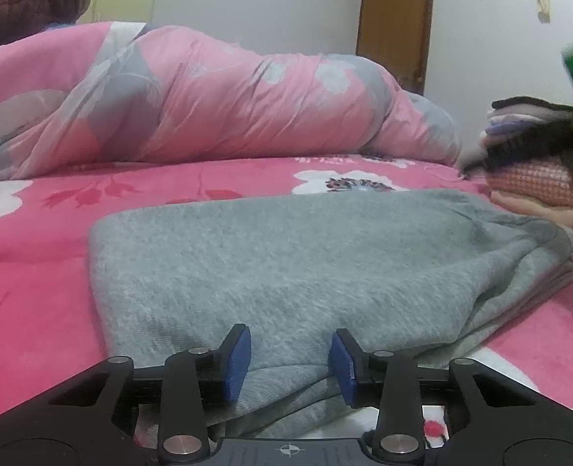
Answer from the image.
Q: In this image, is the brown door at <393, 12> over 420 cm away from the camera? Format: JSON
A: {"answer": false}
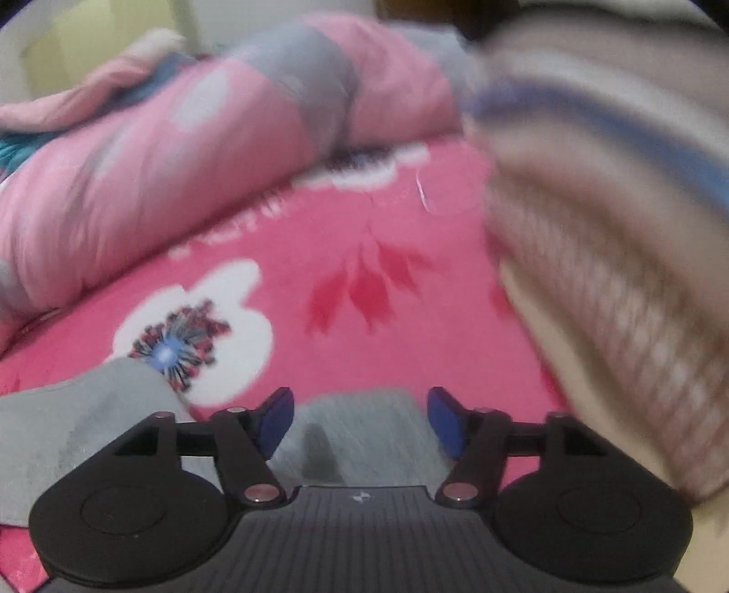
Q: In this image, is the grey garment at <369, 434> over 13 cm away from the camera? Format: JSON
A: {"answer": true}
